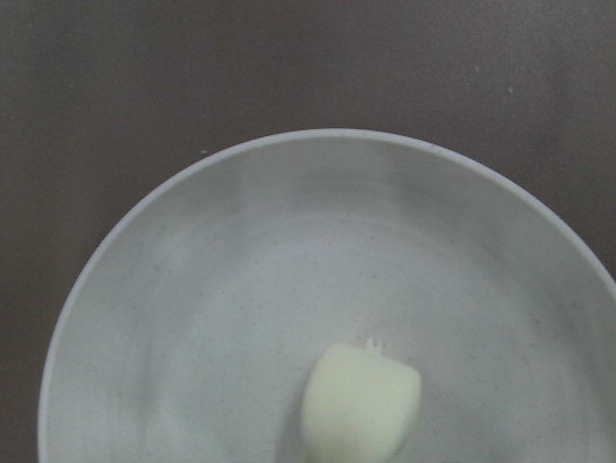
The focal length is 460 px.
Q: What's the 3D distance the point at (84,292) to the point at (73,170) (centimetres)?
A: about 6.4 centimetres
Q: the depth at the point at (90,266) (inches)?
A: about 6.4 inches
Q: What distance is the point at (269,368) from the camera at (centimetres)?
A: about 17.3 centimetres
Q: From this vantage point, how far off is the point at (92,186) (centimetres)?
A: about 19.5 centimetres
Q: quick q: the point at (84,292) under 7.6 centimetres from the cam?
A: no
